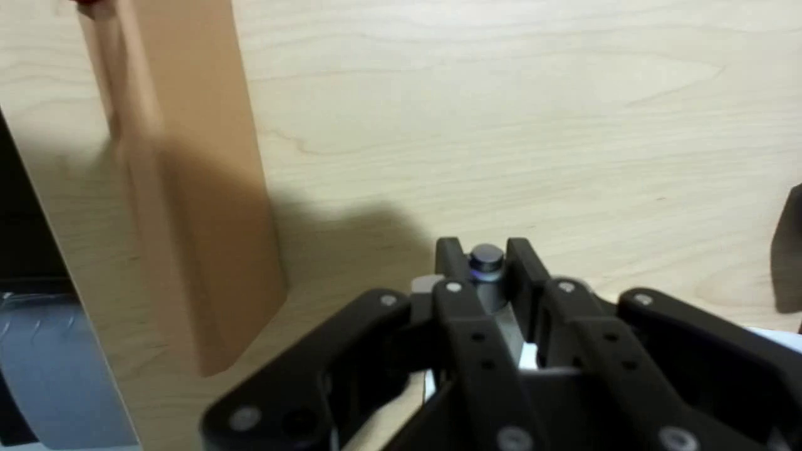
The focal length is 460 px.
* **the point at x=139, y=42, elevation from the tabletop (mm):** 60
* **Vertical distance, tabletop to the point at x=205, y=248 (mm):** 53
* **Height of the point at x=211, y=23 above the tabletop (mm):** 16
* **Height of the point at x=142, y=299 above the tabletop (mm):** 0
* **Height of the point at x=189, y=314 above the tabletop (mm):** 64
